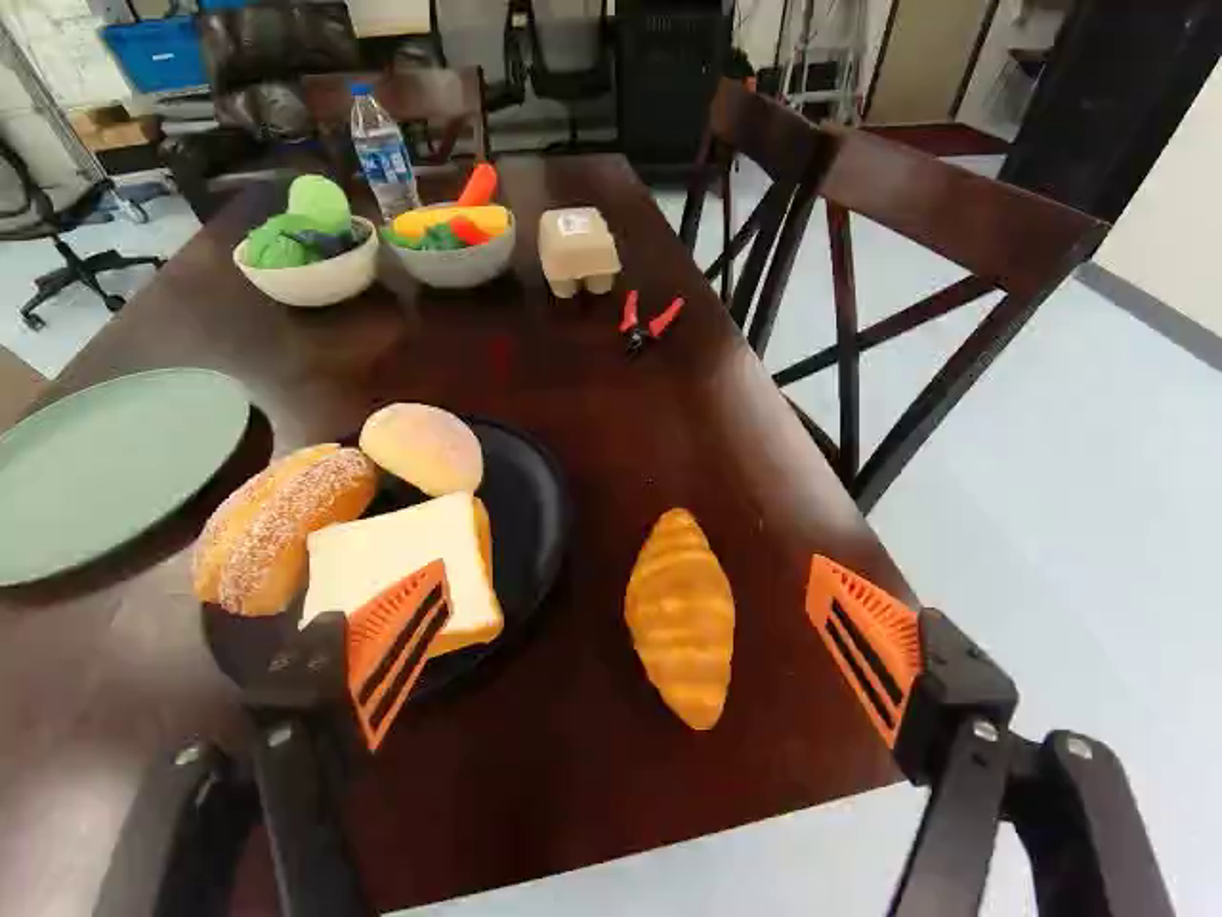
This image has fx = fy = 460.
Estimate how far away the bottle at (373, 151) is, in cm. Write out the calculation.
True size ≈ 6.7 cm
Edge pixels: (357, 157), (404, 143)
Size in pixels = √((404 - 357)² + (157 - 143)²) = 49 px
Distance = focal length · true size / size in pixels = 460 · 6.7 / 49 = 62.9 cm
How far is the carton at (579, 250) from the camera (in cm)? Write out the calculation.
True size ≈ 9.6 cm
Edge pixels: (539, 255), (615, 247)
Size in pixels = √((615 - 539)² + (255 - 247)²) = 76 px
Distance = focal length · true size / size in pixels = 460 · 9.6 / 76 = 58.1 cm
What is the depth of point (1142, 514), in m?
1.259
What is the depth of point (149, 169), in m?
2.657
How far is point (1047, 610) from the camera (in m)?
1.070
